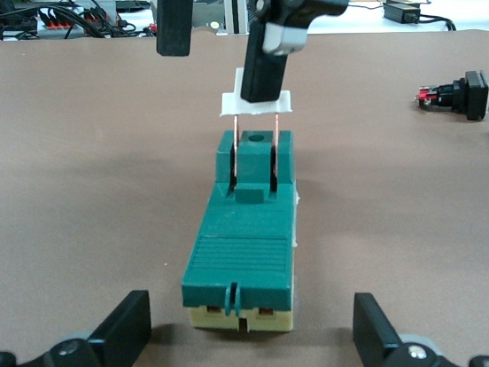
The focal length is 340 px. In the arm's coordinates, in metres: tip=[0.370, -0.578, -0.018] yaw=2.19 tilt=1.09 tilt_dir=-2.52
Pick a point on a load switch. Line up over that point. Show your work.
Load switch: pixel (243, 242)
Going straight down, the gripper lands at: (251, 311)
Offset right in the picture ≈ -0.002 m
Offset up in the picture ≈ 0.008 m
Picture right, in the arm's axes = (cos(yaw), sin(yaw)) = (cos(2.19), sin(2.19)) = (-0.580, 0.814)
Picture up, in the arm's axes = (-sin(yaw), cos(yaw)) = (-0.814, -0.580)
Move = offset right · picture right + offset up · picture up = -0.002 · (-0.580, 0.814) + 0.008 · (-0.814, -0.580) = (-0.005, -0.006) m
New position = tip + move = (0.370, -0.578) + (-0.005, -0.006) = (0.365, -0.584) m
Distance to move = √((-0.005)² + (-0.006)²) = 0.008 m
Lined up before moving (within 0.02 m)? 0.008 < 0.02, so yes
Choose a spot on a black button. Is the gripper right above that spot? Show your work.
Black button: pixel (455, 97)
Going straight down, the gripper lands at: (251, 311)
Offset right in the picture ≈ 0.188 m
Offset up in the picture ≈ 0.216 m
Picture right, in the arm's axes = (cos(yaw), sin(yaw)) = (cos(2.19), sin(2.19)) = (-0.580, 0.814)
Picture up, in the arm's axes = (-sin(yaw), cos(yaw)) = (-0.814, -0.580)
Move = offset right · picture right + offset up · picture up = 0.188 · (-0.580, 0.814) + 0.216 · (-0.814, -0.580) = (-0.285, 0.028) m
New position = tip + move = (0.370, -0.578) + (-0.285, 0.028) = (0.085, -0.550) m
Distance to move = √((-0.285)² + 0.028²) = 0.286 m
Lined up (within 0.02 m)? 0.286 ≥ 0.02, so no
